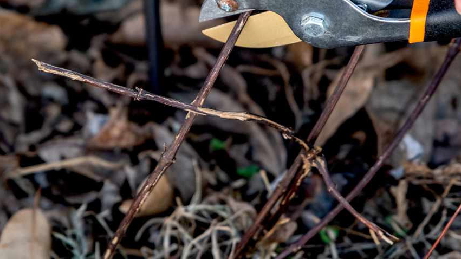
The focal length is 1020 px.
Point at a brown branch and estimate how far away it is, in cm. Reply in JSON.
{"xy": [225, 115], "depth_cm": 46.9}
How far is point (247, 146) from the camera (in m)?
0.602
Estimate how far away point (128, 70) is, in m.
0.656
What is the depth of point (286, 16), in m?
0.467
